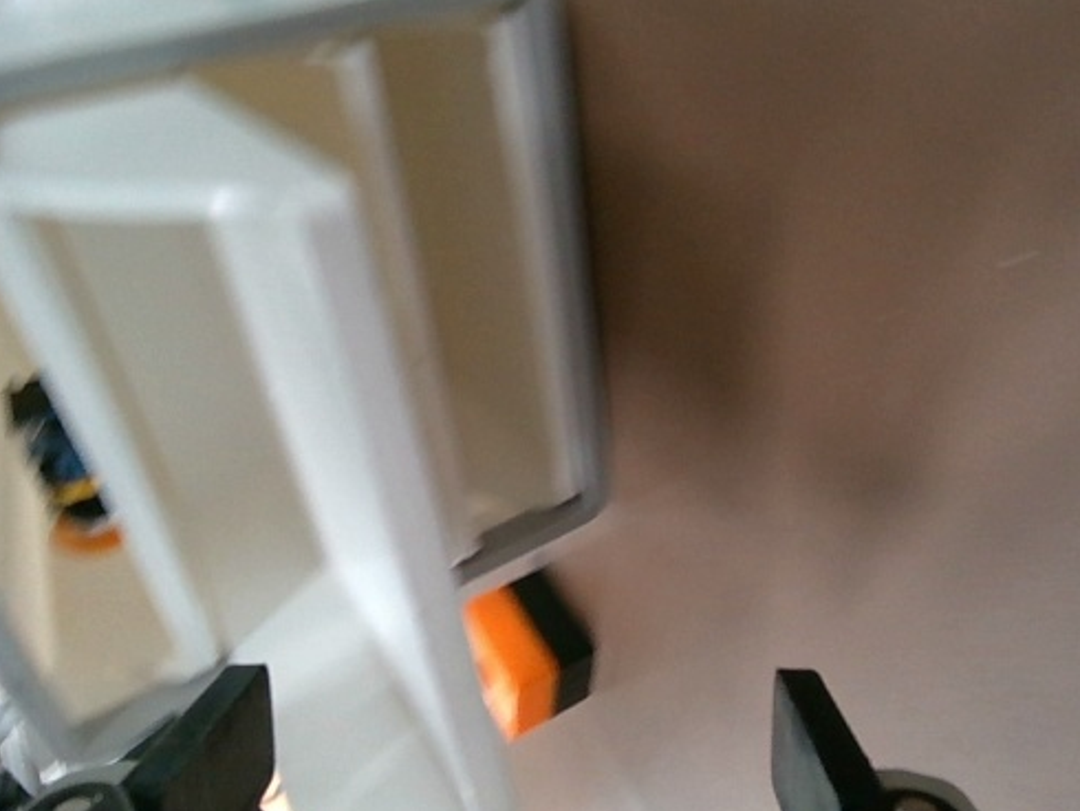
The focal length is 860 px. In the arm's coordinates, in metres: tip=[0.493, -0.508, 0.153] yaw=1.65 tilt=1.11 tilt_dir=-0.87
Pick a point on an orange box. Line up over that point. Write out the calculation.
Orange box: pixel (527, 655)
Going straight down, the gripper lands at: (1030, 433)
Offset right in the image ≈ -0.234 m
Offset up in the image ≈ -0.330 m
Image right, in the arm's axes = (cos(yaw), sin(yaw)) = (cos(1.65), sin(1.65)) = (-0.079, 0.997)
Image up, in the arm's axes = (-sin(yaw), cos(yaw)) = (-0.997, -0.079)
Move = offset right × image right + offset up × image up = -0.234 × (-0.079, 0.997) + (-0.330) × (-0.997, -0.079) = (0.347, -0.207) m
Target = tip + move = (0.493, -0.508) + (0.347, -0.207) = (0.840, -0.715) m
Distance to move = √(0.347² + (-0.207)²) = 0.404 m
Lined up already (within 0.02 m)? 0.404 ≥ 0.02, so no
